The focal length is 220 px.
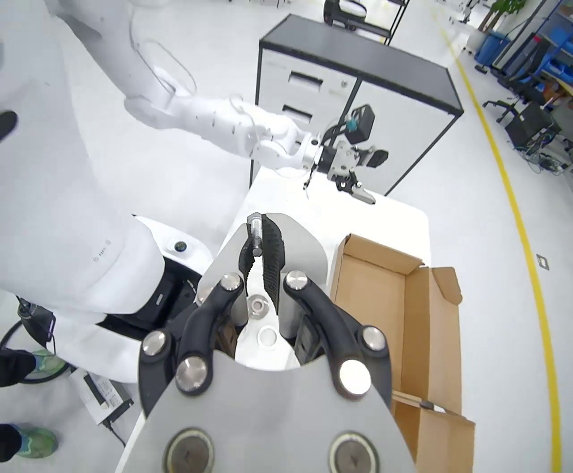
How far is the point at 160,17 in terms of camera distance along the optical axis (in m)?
2.469

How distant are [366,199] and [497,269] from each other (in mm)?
1828

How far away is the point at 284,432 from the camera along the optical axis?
0.048 metres

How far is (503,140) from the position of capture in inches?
92.34

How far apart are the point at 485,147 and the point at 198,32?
140.46 inches

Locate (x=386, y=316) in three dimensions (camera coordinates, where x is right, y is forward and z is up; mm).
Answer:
(277, 529, -221)

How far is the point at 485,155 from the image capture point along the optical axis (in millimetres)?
2133

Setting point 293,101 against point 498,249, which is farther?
point 498,249

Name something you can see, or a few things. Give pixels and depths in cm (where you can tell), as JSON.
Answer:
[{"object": "grey cabinet", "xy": [358, 89], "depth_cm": 69.5}, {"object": "small threaded bolt", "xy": [255, 239]}]

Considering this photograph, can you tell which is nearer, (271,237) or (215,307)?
(215,307)

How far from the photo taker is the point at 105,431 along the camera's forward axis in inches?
29.94

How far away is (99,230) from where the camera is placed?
1.048 ft

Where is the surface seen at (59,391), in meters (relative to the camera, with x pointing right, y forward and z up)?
(-0.890, 0.805, -0.668)

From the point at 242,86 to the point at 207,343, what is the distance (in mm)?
2486

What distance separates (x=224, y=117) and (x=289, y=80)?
1.473 ft

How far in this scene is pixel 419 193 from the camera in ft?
5.732

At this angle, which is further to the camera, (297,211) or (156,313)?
(156,313)

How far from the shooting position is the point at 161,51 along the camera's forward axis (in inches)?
86.32
